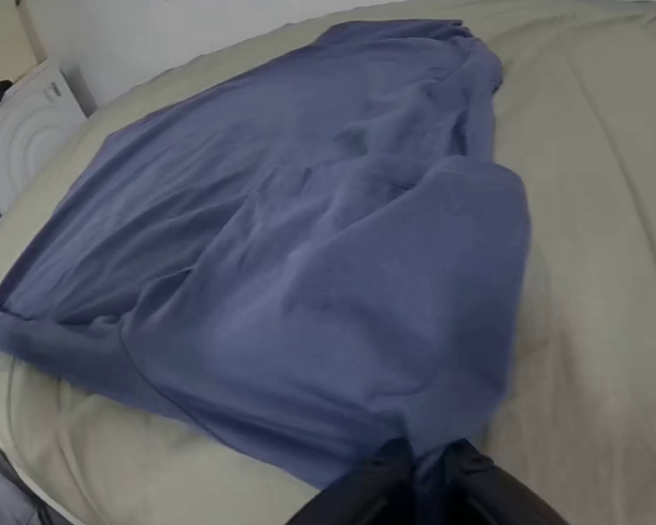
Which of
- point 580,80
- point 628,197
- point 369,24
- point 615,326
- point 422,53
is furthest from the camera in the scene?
point 369,24

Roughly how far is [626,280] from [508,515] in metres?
0.137

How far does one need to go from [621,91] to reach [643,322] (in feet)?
0.836

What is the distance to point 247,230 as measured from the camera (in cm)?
24.6

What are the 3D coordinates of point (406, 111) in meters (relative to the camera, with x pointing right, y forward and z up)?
(0.056, 0.262, 0.120)

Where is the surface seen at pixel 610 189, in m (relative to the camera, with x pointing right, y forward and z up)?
(0.164, 0.164, 0.049)

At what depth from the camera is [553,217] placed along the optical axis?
0.166 metres

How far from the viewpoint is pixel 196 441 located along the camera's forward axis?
170 millimetres

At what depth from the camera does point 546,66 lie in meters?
0.286

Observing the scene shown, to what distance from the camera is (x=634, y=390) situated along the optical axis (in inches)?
3.83

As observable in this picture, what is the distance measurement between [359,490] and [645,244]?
180 millimetres

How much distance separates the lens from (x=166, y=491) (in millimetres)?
159

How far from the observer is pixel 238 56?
75.7cm

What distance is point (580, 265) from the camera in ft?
0.466

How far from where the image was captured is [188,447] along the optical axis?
170 millimetres

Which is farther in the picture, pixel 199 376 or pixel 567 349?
pixel 199 376

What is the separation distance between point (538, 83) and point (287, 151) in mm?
237

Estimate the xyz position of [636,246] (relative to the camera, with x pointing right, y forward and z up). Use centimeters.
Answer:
(15.6, 13.5, 1.2)

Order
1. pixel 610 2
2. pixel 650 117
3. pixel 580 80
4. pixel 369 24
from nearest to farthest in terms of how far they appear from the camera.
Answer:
pixel 650 117
pixel 580 80
pixel 369 24
pixel 610 2

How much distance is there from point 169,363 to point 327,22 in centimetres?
86.6

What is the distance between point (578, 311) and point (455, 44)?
350 mm

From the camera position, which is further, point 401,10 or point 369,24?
point 401,10

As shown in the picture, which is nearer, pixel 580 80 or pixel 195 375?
pixel 195 375
